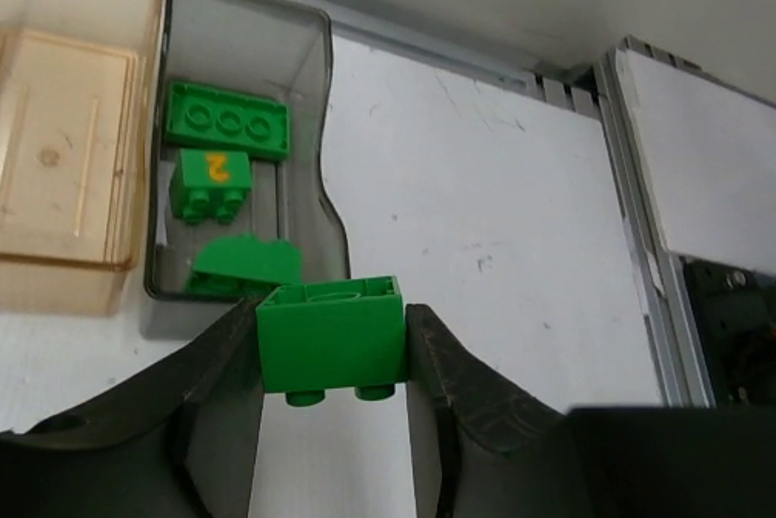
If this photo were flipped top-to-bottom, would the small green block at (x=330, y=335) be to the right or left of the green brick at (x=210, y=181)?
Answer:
right
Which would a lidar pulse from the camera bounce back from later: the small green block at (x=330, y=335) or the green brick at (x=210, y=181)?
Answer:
the green brick
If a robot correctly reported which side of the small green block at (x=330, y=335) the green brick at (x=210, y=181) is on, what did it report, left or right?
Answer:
left
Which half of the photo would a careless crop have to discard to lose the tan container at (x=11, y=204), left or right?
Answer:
left
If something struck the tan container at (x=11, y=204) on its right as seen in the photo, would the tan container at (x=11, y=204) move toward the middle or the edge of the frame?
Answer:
the edge
